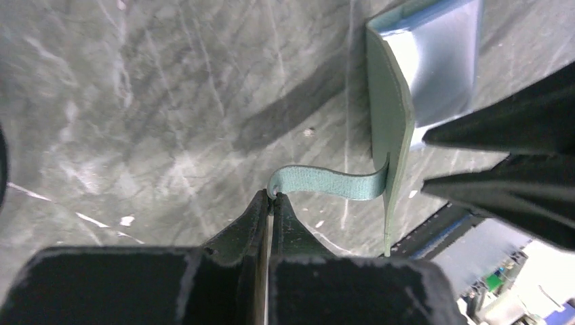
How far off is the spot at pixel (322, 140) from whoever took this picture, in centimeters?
~18.7cm.
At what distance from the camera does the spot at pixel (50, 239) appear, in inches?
~5.6in.
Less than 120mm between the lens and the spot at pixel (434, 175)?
No.
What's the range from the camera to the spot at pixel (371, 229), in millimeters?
~290mm.
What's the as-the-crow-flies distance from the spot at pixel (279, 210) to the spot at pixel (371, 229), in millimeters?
~202mm.
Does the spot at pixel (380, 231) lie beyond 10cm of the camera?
Yes.
